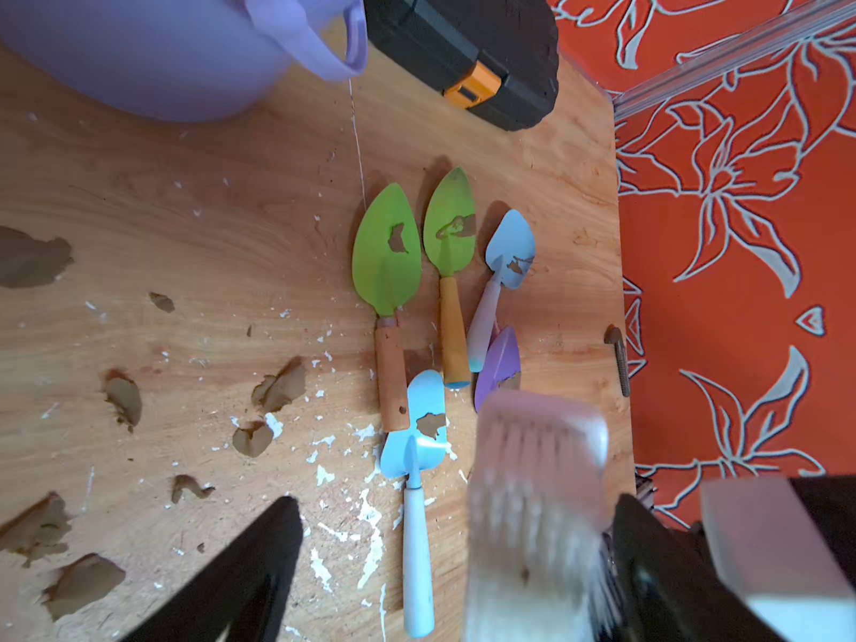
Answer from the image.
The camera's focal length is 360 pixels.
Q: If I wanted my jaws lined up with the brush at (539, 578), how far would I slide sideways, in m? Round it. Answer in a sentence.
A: In the left-right direction, the brush at (539, 578) is displaced from the claw by 0.02 m to the right.
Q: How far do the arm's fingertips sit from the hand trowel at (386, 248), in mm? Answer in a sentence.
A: Distance from the claw tips to the hand trowel at (386, 248) is estimated at 253 mm.
